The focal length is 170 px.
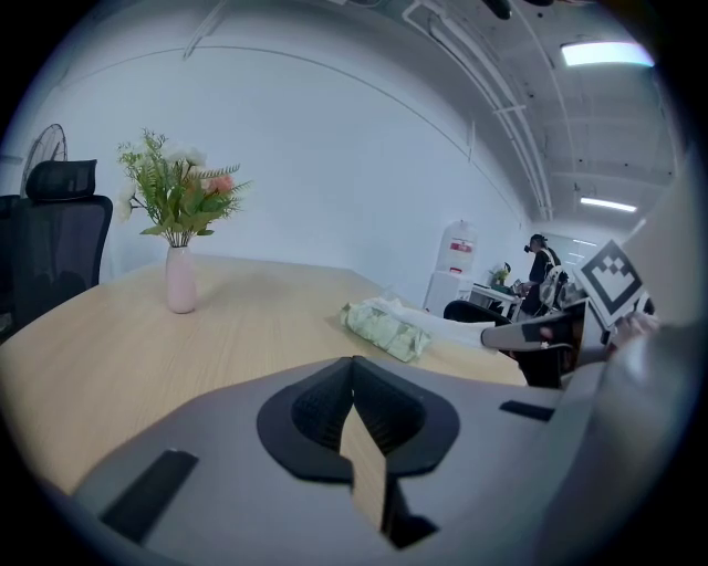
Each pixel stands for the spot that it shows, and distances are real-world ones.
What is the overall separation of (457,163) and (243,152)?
5.742 ft

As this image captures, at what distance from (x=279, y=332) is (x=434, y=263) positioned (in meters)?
1.445

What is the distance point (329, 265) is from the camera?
99.0cm

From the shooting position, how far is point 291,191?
79.4cm

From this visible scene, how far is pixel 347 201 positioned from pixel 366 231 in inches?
8.72

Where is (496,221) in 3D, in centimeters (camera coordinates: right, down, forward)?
(198.6, -79.5, 180.9)

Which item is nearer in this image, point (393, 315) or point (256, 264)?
point (393, 315)

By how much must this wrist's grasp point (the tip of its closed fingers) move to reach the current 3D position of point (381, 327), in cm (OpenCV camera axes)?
(4.2, 3.1, 16.9)

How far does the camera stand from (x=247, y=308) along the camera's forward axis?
0.319 m

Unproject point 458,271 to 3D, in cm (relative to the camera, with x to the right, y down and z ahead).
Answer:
(91.5, -6.7, 129.1)

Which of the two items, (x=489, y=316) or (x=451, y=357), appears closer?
(x=451, y=357)

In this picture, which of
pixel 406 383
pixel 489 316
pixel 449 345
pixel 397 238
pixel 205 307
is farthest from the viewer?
pixel 397 238

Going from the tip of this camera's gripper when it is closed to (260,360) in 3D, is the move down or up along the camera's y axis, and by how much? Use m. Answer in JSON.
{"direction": "down", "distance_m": 0.058}

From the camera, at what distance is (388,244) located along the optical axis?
1.141 metres

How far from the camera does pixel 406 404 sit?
0.206 feet

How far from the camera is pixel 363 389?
3.52 inches

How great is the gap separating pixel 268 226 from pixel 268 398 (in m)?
0.893

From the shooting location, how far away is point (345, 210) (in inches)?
37.23

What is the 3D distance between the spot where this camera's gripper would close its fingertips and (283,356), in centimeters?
16.2

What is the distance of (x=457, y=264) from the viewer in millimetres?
1286

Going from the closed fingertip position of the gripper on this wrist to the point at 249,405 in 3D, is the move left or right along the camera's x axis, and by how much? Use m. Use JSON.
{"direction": "left", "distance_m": 0.051}

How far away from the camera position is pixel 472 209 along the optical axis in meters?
1.501

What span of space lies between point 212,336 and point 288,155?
91.9cm

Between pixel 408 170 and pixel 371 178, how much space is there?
0.345 metres

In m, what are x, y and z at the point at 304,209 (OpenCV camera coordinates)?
(-0.256, -0.379, 0.848)

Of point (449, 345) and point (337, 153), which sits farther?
point (337, 153)

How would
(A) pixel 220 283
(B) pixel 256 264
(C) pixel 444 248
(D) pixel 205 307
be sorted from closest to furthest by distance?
(D) pixel 205 307 → (A) pixel 220 283 → (B) pixel 256 264 → (C) pixel 444 248
